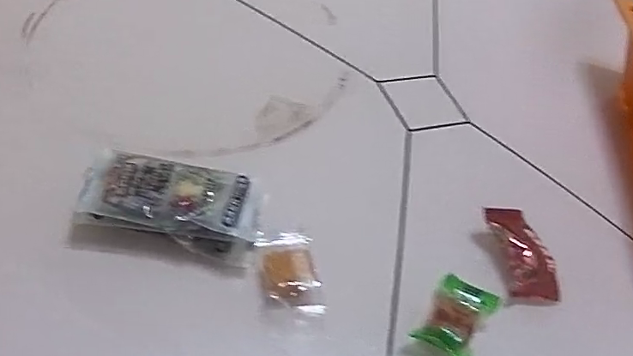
Operator: Using depth, how far is the red wrapper at 521,255 from the green-wrapped candy at 454,321? Measure in mm. No need to be exact. Don't use digits.
Robot: sixty-three millimetres
Operator: Compute the real length of the grey printed packet at 163,197. Measure in mm. No need to be exact. Don't use digits.
Robot: eighty-five millimetres
Operator: Give the depth of the red wrapper at 521,255 relative to the camera. Measure in mm. No need to be exact. Don't use digits.
Robot: three hundred nine millimetres
Operator: what depth is the green-wrapped candy at 454,321 at
Measure in mm. No need to be exact. Don't use digits.
Robot: two hundred seventy-eight millimetres
